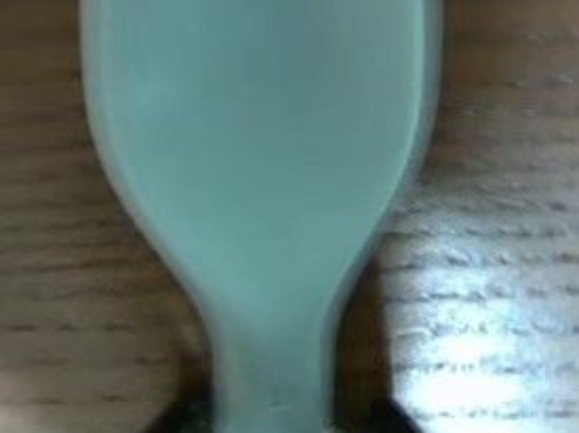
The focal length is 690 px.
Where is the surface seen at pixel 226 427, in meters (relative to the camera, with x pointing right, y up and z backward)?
(-0.008, -0.028, -0.092)

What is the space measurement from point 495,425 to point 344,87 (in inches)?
2.20

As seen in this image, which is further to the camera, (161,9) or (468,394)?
(468,394)

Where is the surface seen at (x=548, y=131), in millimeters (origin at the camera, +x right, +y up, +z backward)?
(30, 10, -79)

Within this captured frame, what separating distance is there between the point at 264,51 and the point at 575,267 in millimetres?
48

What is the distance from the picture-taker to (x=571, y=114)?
3.06 inches

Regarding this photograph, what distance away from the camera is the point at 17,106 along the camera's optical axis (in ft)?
0.25

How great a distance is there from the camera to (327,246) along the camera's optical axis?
3.15 inches

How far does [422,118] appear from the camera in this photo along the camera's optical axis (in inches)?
2.99

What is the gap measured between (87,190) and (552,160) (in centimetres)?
5.5

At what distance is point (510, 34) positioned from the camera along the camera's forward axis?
0.07m

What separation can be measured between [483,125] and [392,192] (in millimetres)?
13

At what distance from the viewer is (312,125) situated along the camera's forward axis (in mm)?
73

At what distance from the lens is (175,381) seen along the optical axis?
94 mm

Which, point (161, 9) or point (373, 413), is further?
point (373, 413)

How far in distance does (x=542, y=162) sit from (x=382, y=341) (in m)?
0.03

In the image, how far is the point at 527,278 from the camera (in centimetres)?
8.7

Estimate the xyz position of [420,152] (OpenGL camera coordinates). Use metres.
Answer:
(0.015, 0.007, -0.079)

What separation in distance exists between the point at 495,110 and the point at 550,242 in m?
0.02

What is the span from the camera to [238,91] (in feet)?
0.23
